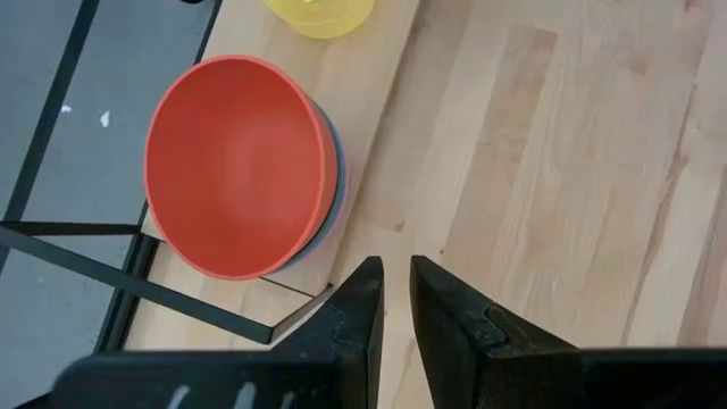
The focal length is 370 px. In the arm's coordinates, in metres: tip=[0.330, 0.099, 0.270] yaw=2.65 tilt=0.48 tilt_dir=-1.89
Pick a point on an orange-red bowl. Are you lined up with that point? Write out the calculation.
Orange-red bowl: at (241, 168)
Where the gripper would land: (401, 259)
Offset right in the picture ≈ -0.136 m
Offset up in the picture ≈ 0.078 m
Picture right, in the arm's axes = (cos(yaw), sin(yaw)) = (cos(2.65), sin(2.65)) = (-0.882, 0.472)
Picture up, in the arm's axes = (-sin(yaw), cos(yaw)) = (-0.472, -0.882)
Move = offset right · picture right + offset up · picture up = -0.136 · (-0.882, 0.472) + 0.078 · (-0.472, -0.882) = (0.083, -0.133) m
Goal = tip + move = (0.330, 0.099) + (0.083, -0.133) = (0.413, -0.034) m
Distance to move = √(0.083² + (-0.133)²) = 0.157 m
Lined up (within 0.02 m)? 0.157 ≥ 0.02, so no
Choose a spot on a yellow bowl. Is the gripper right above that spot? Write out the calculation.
Yellow bowl: at (322, 18)
Where the gripper would land: (401, 259)
Offset right in the picture ≈ -0.072 m
Offset up in the picture ≈ 0.226 m
Picture right, in the arm's axes = (cos(yaw), sin(yaw)) = (cos(2.65), sin(2.65)) = (-0.882, 0.472)
Picture up, in the arm's axes = (-sin(yaw), cos(yaw)) = (-0.472, -0.882)
Move = offset right · picture right + offset up · picture up = -0.072 · (-0.882, 0.472) + 0.226 · (-0.472, -0.882) = (-0.043, -0.233) m
Goal = tip + move = (0.330, 0.099) + (-0.043, -0.233) = (0.287, -0.134) m
Distance to move = √((-0.043)² + (-0.233)²) = 0.237 m
Lined up (within 0.02 m)? 0.237 ≥ 0.02, so no
